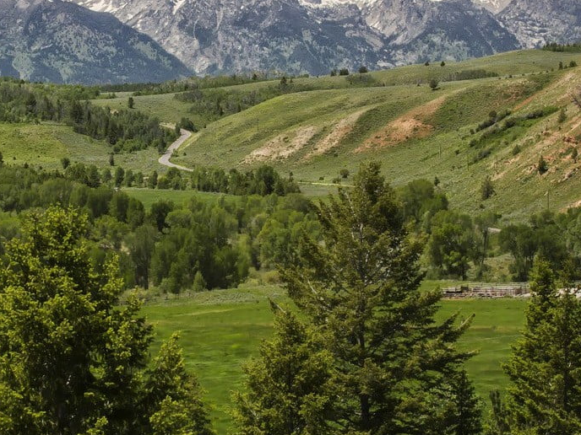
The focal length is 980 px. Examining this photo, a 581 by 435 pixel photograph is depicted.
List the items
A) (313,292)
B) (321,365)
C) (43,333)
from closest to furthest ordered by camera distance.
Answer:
(43,333), (321,365), (313,292)

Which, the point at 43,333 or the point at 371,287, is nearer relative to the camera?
the point at 43,333

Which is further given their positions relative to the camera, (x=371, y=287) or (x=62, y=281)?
(x=371, y=287)

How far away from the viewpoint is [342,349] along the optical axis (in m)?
34.5

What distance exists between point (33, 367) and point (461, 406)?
64.1 feet

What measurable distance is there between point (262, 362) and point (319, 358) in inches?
78.2

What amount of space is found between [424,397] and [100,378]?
1638cm

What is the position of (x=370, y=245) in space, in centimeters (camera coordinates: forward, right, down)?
(3592, 274, 106)

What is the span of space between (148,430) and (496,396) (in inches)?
1089

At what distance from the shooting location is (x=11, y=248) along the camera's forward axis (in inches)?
904

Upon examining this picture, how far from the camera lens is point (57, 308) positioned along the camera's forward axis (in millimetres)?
21032

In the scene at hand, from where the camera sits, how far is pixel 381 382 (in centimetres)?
3343

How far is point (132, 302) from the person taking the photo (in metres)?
23.1

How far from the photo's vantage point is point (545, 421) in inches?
1508

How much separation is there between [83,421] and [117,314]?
257 cm

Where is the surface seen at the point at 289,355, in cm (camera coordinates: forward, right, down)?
(2988, -10, 422)

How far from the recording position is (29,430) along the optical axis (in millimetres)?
20694

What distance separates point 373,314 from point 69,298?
1585 centimetres

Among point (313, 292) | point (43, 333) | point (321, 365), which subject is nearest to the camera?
point (43, 333)

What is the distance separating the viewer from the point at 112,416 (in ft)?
71.7

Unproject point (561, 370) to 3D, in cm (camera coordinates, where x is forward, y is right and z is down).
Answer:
(3889, 1004, 587)

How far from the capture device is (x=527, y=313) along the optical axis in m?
40.9

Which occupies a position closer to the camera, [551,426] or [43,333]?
[43,333]
